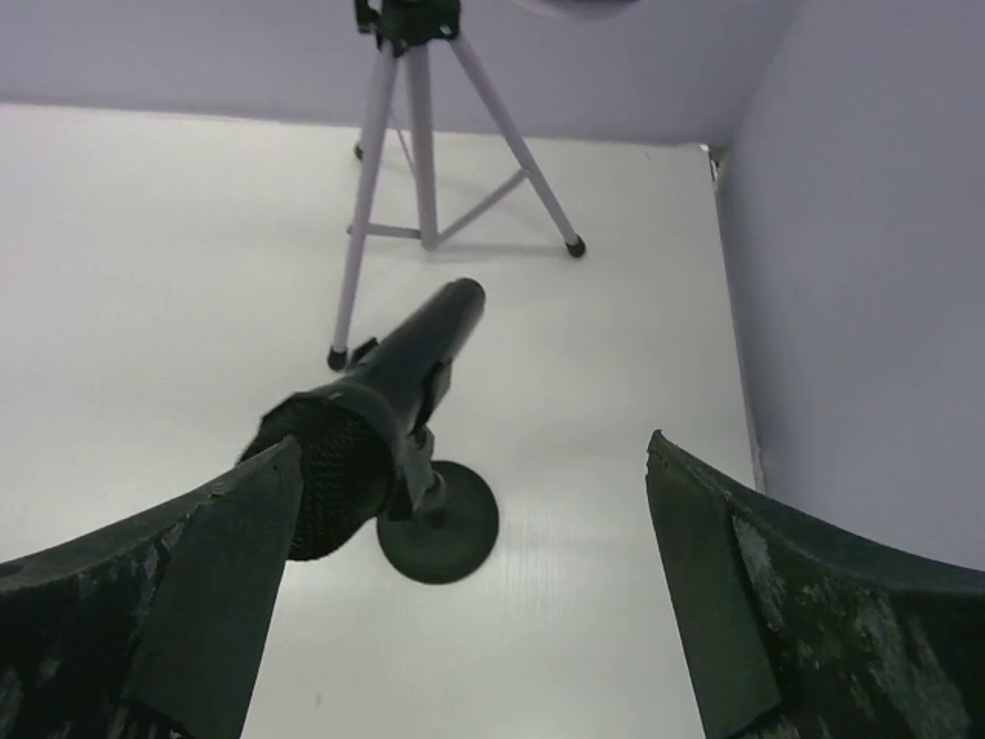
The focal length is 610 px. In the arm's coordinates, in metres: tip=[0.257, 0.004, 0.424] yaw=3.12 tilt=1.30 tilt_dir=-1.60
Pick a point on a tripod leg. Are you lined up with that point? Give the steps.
Tripod leg: at (464, 50)
Going straight down, the gripper lands at: (468, 593)
Gap right in the image ≈ -0.008 m
Gap up in the image ≈ 0.341 m
Image right, in the arm's axes = (cos(yaw), sin(yaw)) = (cos(3.12), sin(3.12)) = (-1.000, 0.022)
Image up, in the arm's axes = (-sin(yaw), cos(yaw)) = (-0.022, -1.000)
Move = gap right × image right + gap up × image up = -0.008 × (-1.000, 0.022) + 0.341 × (-0.022, -1.000) = (0.000, -0.341) m
Goal = tip + move = (0.257, 0.004) + (0.000, -0.341) = (0.257, -0.337) m
Distance to move = √(0.000² + (-0.341)²) = 0.341 m
Lined up (within 0.02 m)? 0.341 ≥ 0.02, so no
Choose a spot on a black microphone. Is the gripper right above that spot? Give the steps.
Black microphone: at (360, 431)
Going straight down, the gripper lands at: (468, 593)
Gap right in the image ≈ -0.035 m
Gap up in the image ≈ 0.019 m
Image right, in the arm's axes = (cos(yaw), sin(yaw)) = (cos(3.12), sin(3.12)) = (-1.000, 0.022)
Image up, in the arm's axes = (-sin(yaw), cos(yaw)) = (-0.022, -1.000)
Move = gap right × image right + gap up × image up = -0.035 × (-1.000, 0.022) + 0.019 × (-0.022, -1.000) = (0.035, -0.020) m
Goal = tip + move = (0.257, 0.004) + (0.035, -0.020) = (0.292, -0.016) m
Distance to move = √(0.035² + (-0.020)²) = 0.040 m
Lined up (within 0.02 m)? 0.040 ≥ 0.02, so no
